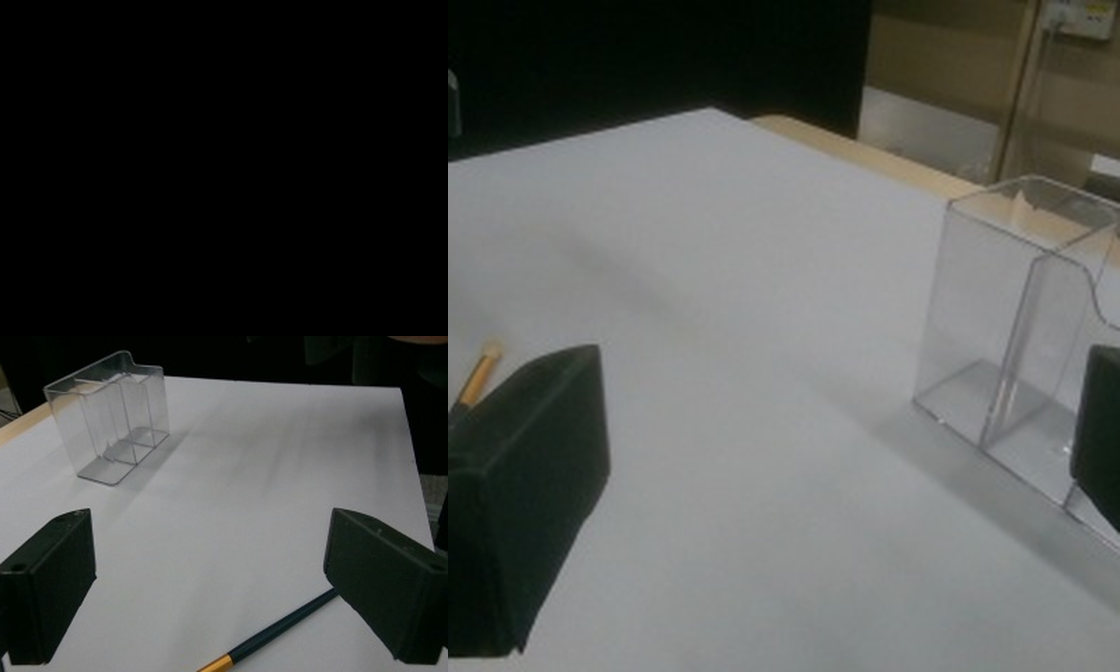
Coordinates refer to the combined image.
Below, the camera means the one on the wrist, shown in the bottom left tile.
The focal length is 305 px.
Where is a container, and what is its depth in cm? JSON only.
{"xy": [108, 420], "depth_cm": 29.0}
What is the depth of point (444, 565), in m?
0.07
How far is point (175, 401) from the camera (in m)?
0.49
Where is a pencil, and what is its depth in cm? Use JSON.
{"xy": [271, 633], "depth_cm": 19.2}
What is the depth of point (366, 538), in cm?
8.0
